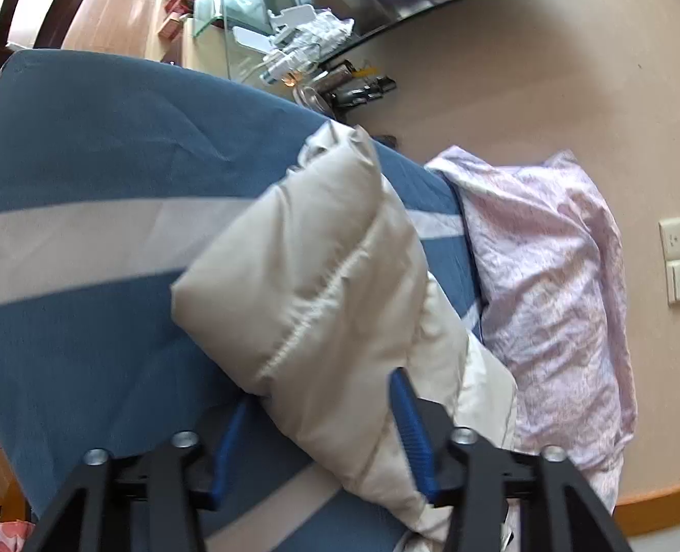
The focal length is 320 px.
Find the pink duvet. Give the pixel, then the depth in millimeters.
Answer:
(557, 282), 410 millimeters

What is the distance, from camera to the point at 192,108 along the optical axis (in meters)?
0.109

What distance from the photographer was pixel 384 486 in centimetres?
13.8

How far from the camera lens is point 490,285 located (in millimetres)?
432

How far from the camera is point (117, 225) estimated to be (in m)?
0.082

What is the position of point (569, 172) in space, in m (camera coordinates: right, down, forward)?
(0.428, -0.200, 0.453)

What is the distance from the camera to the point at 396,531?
0.600 feet

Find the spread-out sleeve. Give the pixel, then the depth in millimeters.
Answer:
(317, 292), 105 millimeters

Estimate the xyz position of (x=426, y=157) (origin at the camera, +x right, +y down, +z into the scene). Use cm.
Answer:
(21.6, -29.7, 73.2)

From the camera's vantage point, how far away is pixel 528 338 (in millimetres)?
410

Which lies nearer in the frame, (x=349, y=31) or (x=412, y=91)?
(x=349, y=31)

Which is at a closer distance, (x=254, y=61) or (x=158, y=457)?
(x=158, y=457)

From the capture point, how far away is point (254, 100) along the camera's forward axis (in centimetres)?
13.8

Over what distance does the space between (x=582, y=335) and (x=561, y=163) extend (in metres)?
0.325

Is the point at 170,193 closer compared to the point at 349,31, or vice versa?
the point at 170,193

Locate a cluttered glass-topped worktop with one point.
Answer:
(245, 20)

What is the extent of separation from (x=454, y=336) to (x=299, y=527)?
17.1 centimetres

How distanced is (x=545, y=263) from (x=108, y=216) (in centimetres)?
50.4

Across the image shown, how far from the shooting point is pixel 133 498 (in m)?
0.055

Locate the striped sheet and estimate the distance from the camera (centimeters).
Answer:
[96, 195], 7.6 centimeters

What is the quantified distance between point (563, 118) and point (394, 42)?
0.458 m
